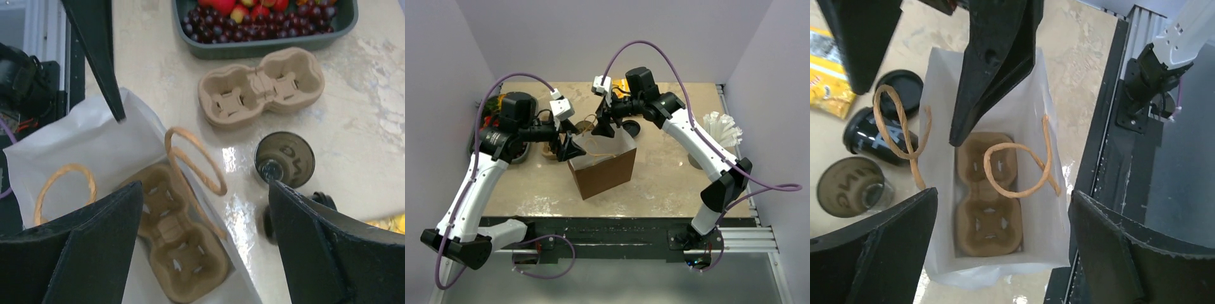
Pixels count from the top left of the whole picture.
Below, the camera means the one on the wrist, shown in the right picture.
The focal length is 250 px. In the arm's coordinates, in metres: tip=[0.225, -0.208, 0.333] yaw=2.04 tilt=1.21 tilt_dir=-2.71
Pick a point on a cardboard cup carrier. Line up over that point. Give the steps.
Cardboard cup carrier: at (986, 203)
Where the gripper would land: (992, 229)
Error right in the picture ≈ -0.012 m
Error up in the picture ≈ 0.042 m
Picture right, in the arm's axes = (cos(yaw), sin(yaw)) = (cos(2.04), sin(2.04)) = (-0.452, 0.892)
Picture up, in the arm's axes = (-sin(yaw), cos(yaw)) = (-0.892, -0.452)
Move = error right × picture right + error up × picture up = -0.012 × (-0.452, 0.892) + 0.042 × (-0.892, -0.452) = (-0.032, -0.030) m
New position = tip + move = (0.225, -0.208) + (-0.032, -0.030) = (0.193, -0.238) m
Length of the move = √((-0.032)² + (-0.030)²) = 0.044 m
Lined up before the move (within 0.02 m)? 0.044 ≥ 0.02, so no
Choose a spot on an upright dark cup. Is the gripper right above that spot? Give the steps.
Upright dark cup: at (851, 187)
Where the gripper would land: (992, 229)
Error right in the picture ≈ -0.240 m
Error up in the picture ≈ 0.064 m
Picture right, in the arm's axes = (cos(yaw), sin(yaw)) = (cos(2.04), sin(2.04)) = (-0.452, 0.892)
Picture up, in the arm's axes = (-sin(yaw), cos(yaw)) = (-0.892, -0.452)
Move = error right × picture right + error up × picture up = -0.240 × (-0.452, 0.892) + 0.064 × (-0.892, -0.452) = (0.051, -0.243) m
New position = tip + move = (0.225, -0.208) + (0.051, -0.243) = (0.276, -0.451) m
Length of the move = √(0.051² + (-0.243)²) = 0.248 m
Lined up (within 0.02 m)? 0.248 ≥ 0.02, so no
